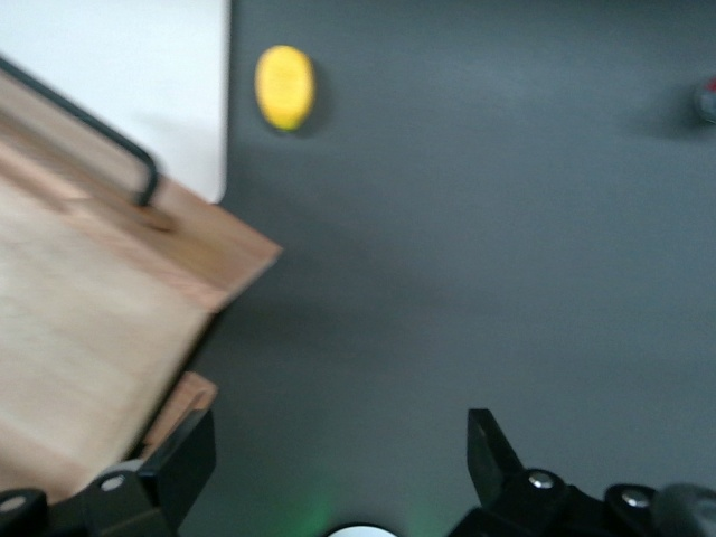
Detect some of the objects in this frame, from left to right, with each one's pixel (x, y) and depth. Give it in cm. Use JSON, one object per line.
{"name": "wooden box", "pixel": [105, 298], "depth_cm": 33.6}
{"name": "white board", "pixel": [154, 71], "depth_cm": 48.1}
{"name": "yellow lemon", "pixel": [284, 75], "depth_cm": 44.5}

